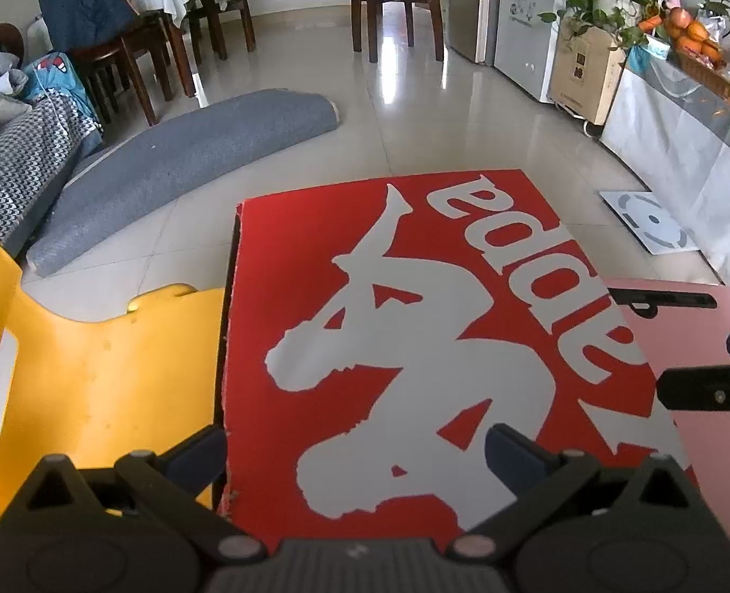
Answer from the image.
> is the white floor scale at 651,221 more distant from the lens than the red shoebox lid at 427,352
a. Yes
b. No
a
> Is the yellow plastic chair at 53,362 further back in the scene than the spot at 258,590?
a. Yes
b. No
a
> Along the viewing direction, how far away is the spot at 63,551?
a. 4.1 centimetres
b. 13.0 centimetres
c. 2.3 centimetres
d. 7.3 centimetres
a
